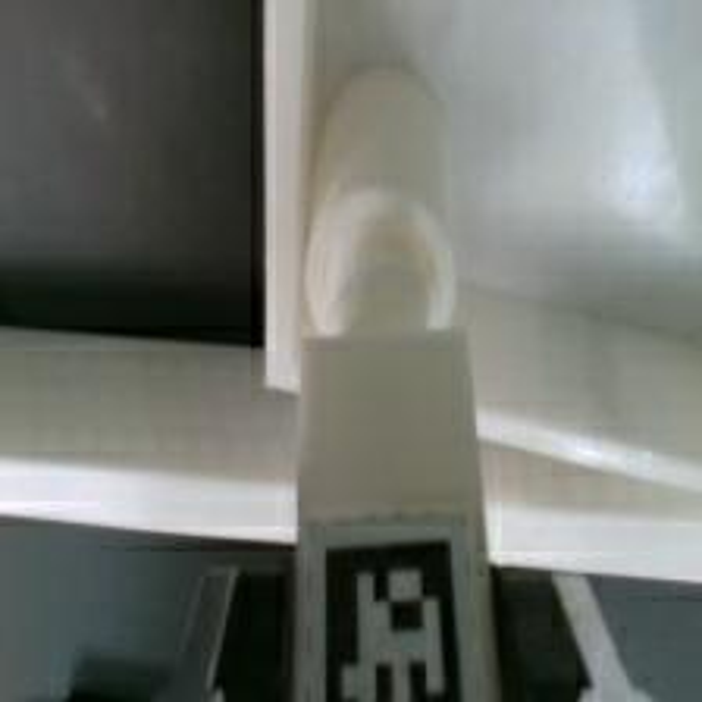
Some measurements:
Which one is closer to the lens, the spot at pixel column 449, row 101 or the spot at pixel column 512, row 606, in this image?
A) the spot at pixel column 512, row 606
B) the spot at pixel column 449, row 101
Answer: A
Judge whether the spot at pixel column 242, row 42 lies more than 9 cm away from the camera.
A) No
B) Yes
Answer: B
which of the spot at pixel column 484, row 380 and the spot at pixel column 421, row 32 does the camera see from farther away
A) the spot at pixel column 421, row 32
B) the spot at pixel column 484, row 380
Answer: B
distance camera the spot at pixel column 603, row 543
A) 21.7 cm
B) 30.5 cm
C) 15.4 cm
Answer: C
What's the distance from my viewpoint to the spot at pixel column 603, row 277?
A) 14.3 cm
B) 7.6 cm
Answer: A
Checking: how far is the spot at pixel column 449, row 101 from the spot at pixel column 603, row 543?
A) 18.9 cm
B) 9.3 cm
Answer: B
How far is the spot at pixel column 421, row 32 from the spot at pixel column 484, row 380?
A) 5.6 cm
B) 3.4 cm
Answer: A
